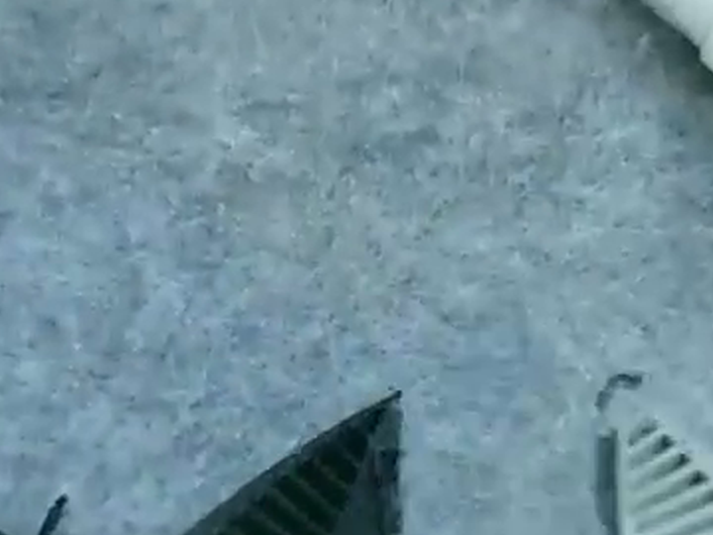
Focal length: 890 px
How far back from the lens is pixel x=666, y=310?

Pixel x=666, y=310 sits about 5.9 inches away.

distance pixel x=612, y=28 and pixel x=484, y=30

It comes to 0.9 inches.

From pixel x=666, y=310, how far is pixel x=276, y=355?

They're about 2.7 inches apart.

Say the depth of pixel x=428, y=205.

Looks like 6.4 inches.

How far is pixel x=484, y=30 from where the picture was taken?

Depth: 6.7 inches.

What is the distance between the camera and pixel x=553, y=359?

5.9 inches, roughly.

